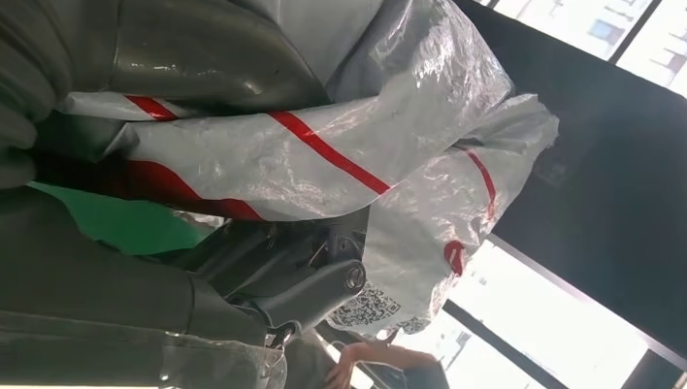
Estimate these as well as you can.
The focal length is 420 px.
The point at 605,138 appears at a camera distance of 269 mm.
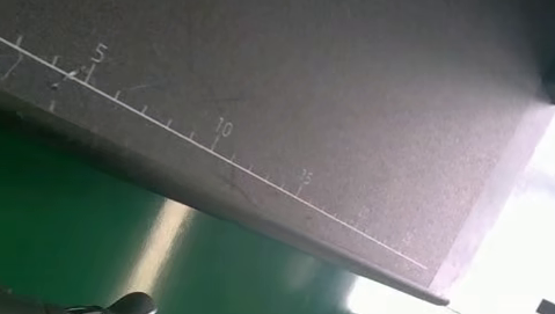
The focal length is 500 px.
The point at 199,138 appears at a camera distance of 156 mm.
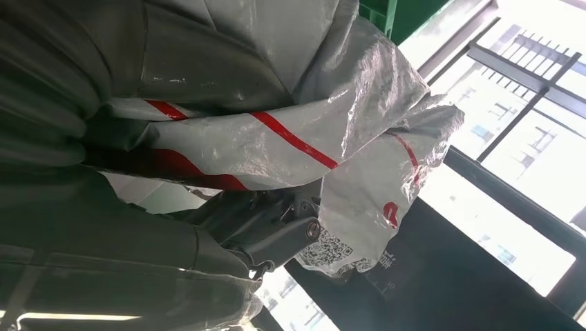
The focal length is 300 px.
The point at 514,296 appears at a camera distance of 238 mm.
